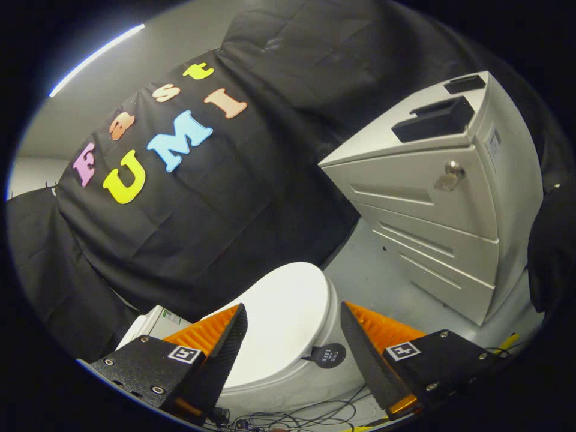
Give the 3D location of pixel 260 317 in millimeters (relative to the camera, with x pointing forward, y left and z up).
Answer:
(374, 61, -254)

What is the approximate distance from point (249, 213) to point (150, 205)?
1.953 ft

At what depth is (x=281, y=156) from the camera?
1.144 meters

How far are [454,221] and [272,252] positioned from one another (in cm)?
105.1

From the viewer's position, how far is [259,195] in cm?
111.7

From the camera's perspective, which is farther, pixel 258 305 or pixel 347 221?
pixel 347 221

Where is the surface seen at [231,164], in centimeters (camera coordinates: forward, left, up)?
(106.0, 32.0, 33.8)

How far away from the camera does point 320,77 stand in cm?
74.1

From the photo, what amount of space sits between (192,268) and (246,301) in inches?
27.46

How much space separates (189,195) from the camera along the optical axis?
0.996 m

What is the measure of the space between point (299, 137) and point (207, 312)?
137.9 centimetres

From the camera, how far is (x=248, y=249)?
1.108m

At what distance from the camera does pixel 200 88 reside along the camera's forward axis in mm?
956

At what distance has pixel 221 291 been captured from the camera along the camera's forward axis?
3.478 ft

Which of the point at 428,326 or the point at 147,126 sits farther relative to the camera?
the point at 147,126

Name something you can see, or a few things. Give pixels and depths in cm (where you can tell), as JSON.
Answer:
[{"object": "grey drawer cabinet", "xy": [440, 203]}, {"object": "white tank", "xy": [156, 324], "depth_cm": 41.5}, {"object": "round dark sticker", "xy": [329, 354]}]

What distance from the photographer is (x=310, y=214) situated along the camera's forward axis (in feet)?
4.021
